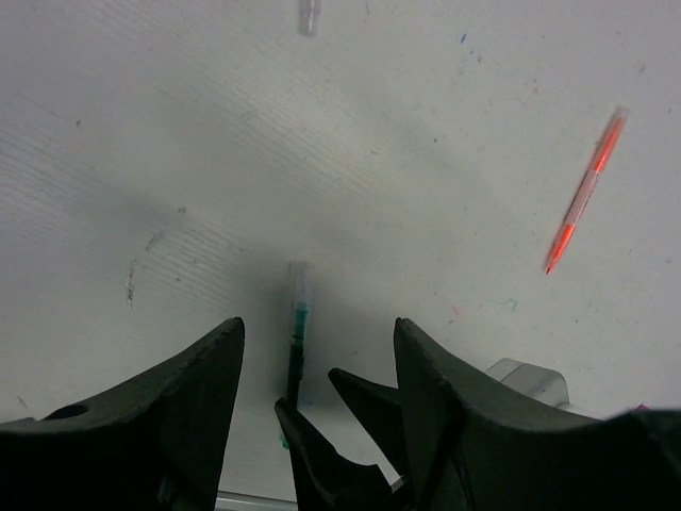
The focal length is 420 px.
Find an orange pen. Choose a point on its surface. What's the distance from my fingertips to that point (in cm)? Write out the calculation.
Where the fingertips would meet: at (324, 327), depth ≈ 14.8 cm
Orange pen: at (607, 144), depth ≈ 34.0 cm
Ahead = object depth − fingertip depth = 34.0 − 14.8 = 19.2 cm
Right of the fingertips ≈ 22.4 cm
Down from the fingertips ≈ -11.9 cm
Total distance = √(ahead² + right² + down²) = √(19.2² + 22.4² + (-11.9)²) = 31.8 cm
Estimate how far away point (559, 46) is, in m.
0.290
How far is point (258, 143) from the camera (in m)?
0.229
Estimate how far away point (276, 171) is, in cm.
23.8
